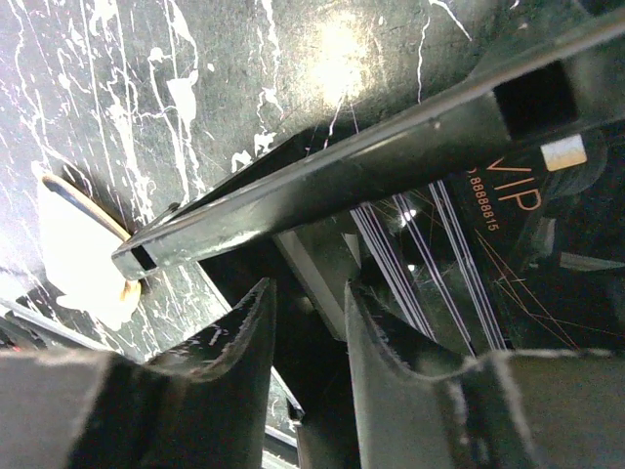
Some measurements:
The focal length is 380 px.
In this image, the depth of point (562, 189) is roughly 11.5 centimeters.
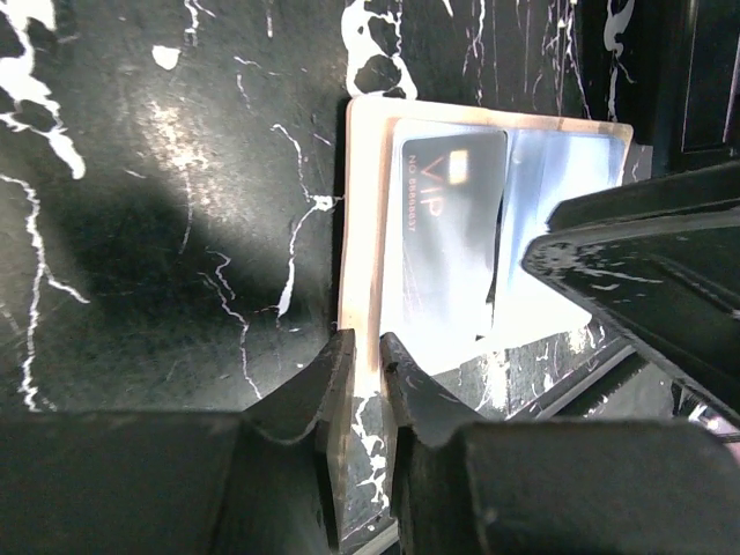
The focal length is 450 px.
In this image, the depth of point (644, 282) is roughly 13.0 centimeters.
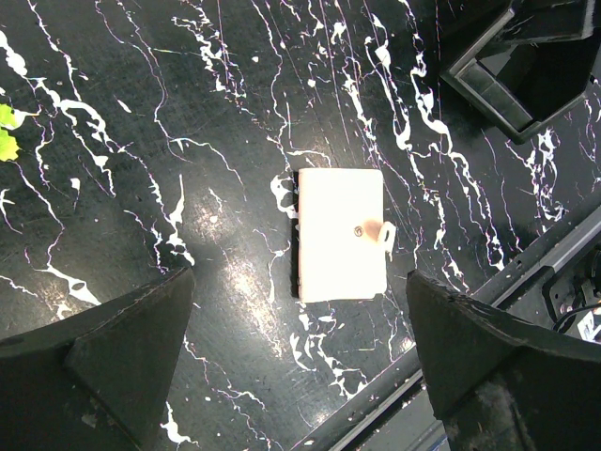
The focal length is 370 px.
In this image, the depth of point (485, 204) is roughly 38.6 centimeters.
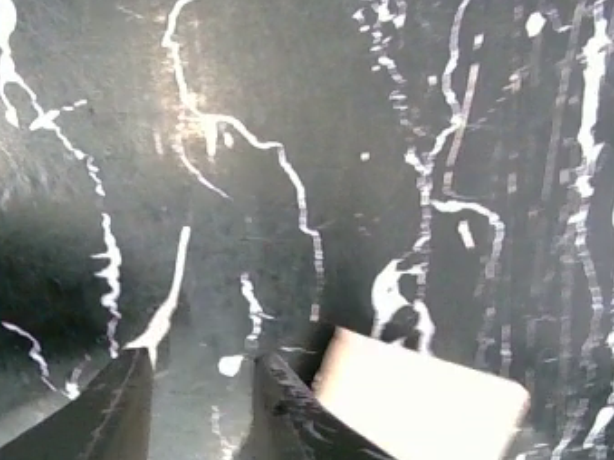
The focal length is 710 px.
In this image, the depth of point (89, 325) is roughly 14.4 centimeters.
